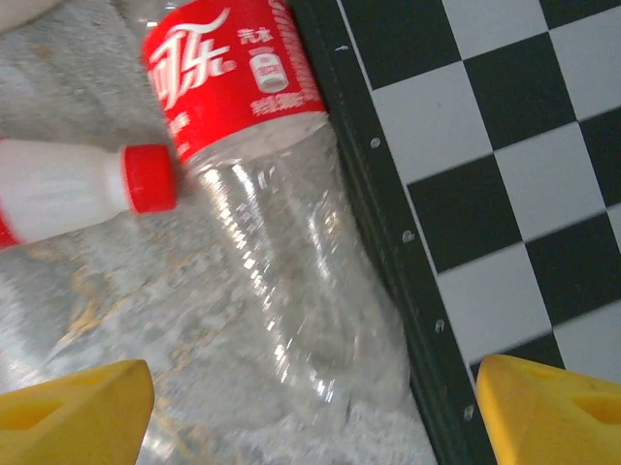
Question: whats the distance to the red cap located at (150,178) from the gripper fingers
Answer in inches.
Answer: 4.3 inches.

